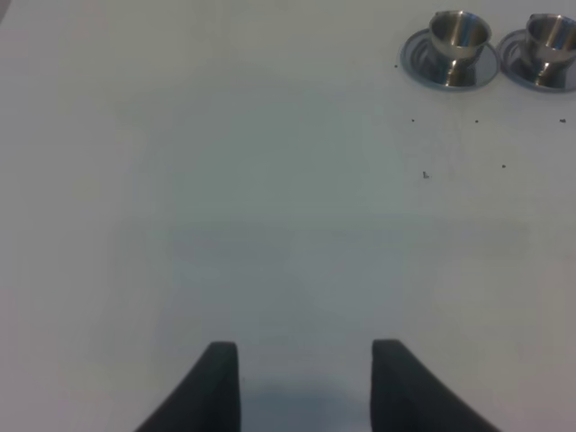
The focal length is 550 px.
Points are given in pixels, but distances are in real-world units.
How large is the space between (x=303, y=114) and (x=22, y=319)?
26.1cm

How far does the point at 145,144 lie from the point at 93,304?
0.140 meters

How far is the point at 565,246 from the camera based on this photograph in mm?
390

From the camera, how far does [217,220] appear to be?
400 millimetres

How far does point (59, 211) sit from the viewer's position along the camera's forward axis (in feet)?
1.325

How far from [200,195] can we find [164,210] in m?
0.029

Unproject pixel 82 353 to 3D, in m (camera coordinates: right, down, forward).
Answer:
(-0.128, 0.088, 0.345)

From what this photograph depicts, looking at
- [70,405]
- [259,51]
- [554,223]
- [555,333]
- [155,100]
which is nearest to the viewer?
[70,405]

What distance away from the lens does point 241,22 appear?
20.83 inches

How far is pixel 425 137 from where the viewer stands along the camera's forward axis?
447 millimetres

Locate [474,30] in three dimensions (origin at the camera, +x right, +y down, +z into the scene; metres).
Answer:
(0.168, -0.163, 0.494)

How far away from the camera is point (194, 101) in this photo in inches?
18.45

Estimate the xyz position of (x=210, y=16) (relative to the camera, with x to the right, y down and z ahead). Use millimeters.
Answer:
(-74, -190, 533)

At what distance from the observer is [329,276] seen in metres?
0.375

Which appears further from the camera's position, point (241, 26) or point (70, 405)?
point (241, 26)

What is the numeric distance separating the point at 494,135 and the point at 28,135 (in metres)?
0.378

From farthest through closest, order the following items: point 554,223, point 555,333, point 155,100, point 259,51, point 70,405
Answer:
point 259,51
point 155,100
point 554,223
point 555,333
point 70,405

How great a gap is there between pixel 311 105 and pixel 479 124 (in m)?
0.139

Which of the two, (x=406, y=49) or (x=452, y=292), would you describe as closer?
(x=452, y=292)

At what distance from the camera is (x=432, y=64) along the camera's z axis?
48.8cm

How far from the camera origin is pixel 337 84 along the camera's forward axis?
1.581ft

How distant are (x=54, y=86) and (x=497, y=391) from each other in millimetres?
418

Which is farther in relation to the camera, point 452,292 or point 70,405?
point 452,292
